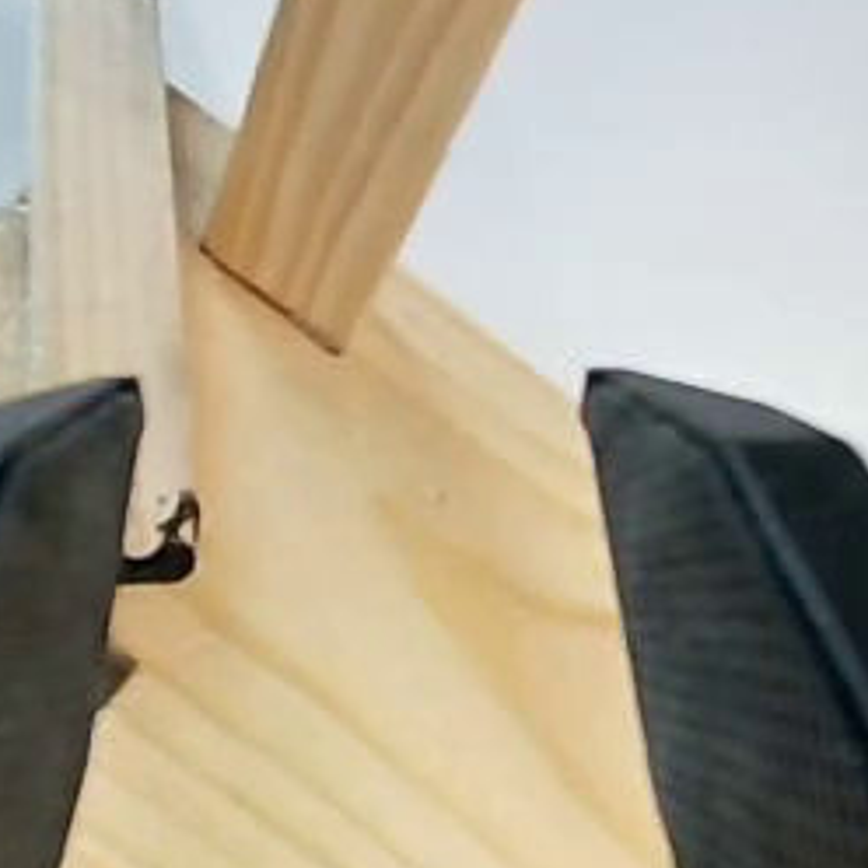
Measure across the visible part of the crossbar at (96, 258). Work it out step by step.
Actual size ~ 2.7 cm
Edges: (28, 263), (181, 253)
Apparent size = sqrt((181 - 28)**2 + (263 - 253)**2) = 153 px
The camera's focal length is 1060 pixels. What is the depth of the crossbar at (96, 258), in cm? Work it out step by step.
Depth = focal length * actual size / apparent size = 1060 * 2.7 / 153 = 18.7 cm
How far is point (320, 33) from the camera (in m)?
0.166
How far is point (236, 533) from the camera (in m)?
0.179
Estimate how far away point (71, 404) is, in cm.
9.2
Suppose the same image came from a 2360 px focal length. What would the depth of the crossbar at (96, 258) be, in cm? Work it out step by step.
Depth = focal length * actual size / apparent size = 2360 * 2.7 / 153 = 41.6 cm
